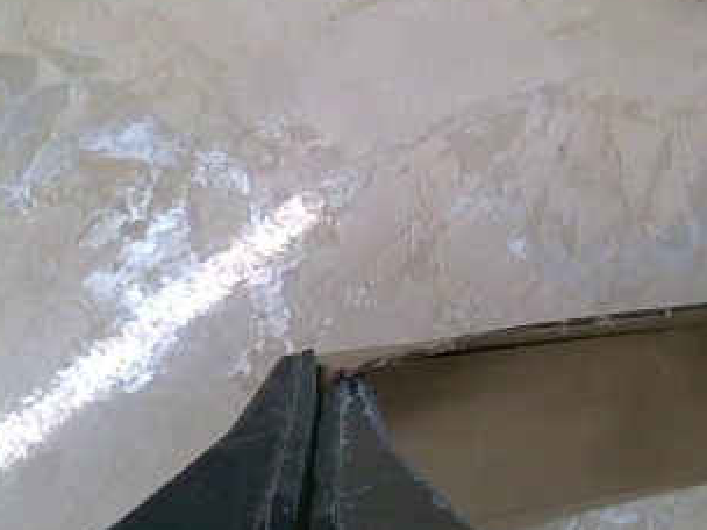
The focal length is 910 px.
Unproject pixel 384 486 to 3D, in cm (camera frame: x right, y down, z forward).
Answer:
(0.3, 2.3, 9.3)

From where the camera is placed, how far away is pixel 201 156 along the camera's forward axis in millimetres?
312

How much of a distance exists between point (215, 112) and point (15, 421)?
123 mm

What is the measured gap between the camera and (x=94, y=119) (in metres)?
0.305

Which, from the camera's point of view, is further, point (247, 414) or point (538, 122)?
point (538, 122)

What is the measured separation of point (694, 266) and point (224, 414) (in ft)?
0.646

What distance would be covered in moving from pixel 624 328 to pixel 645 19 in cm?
26.4

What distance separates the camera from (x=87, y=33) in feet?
1.030

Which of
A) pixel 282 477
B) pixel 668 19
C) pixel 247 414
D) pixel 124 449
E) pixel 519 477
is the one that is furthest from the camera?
pixel 668 19

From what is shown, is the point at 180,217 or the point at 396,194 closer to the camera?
the point at 180,217

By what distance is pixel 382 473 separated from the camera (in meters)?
0.097

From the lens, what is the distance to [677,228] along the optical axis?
14.31 inches

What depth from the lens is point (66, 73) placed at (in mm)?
307

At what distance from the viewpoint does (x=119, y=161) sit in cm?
30.3

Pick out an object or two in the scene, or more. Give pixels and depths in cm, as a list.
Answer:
- paper box (661, 389): 17.9 cm

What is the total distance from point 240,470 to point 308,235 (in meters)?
0.219

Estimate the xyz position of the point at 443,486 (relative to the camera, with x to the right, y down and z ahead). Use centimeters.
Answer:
(1.6, 3.8, 15.8)

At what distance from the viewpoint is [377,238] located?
32.2 centimetres
